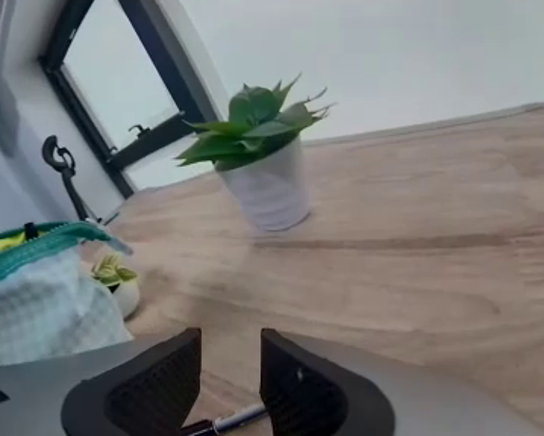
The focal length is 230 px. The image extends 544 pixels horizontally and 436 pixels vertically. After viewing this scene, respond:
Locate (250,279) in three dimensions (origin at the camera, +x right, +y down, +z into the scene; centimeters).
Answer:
(-2.1, 6.3, 23.2)

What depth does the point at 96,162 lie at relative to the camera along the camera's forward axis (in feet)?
3.904

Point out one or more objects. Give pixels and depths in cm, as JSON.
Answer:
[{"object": "pen", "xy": [221, 423], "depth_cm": 11.5}]

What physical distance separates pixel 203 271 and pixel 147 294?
9.0 cm

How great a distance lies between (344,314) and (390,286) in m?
0.041

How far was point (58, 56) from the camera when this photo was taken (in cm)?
79.7

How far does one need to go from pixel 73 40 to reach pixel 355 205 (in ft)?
5.054

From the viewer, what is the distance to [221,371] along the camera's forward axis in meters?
0.156

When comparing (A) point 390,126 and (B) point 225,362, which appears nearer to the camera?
(B) point 225,362

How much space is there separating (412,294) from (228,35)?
89.5 cm

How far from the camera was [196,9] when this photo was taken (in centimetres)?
62.3

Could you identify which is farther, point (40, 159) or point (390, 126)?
point (40, 159)

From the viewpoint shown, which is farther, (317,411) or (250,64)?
(250,64)

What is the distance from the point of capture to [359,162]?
0.339 metres

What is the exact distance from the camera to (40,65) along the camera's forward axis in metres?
0.811

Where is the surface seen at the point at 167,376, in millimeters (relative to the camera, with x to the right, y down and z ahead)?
(-37, 60, 69)

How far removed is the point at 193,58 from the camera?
0.751m

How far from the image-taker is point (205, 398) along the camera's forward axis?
0.458 feet
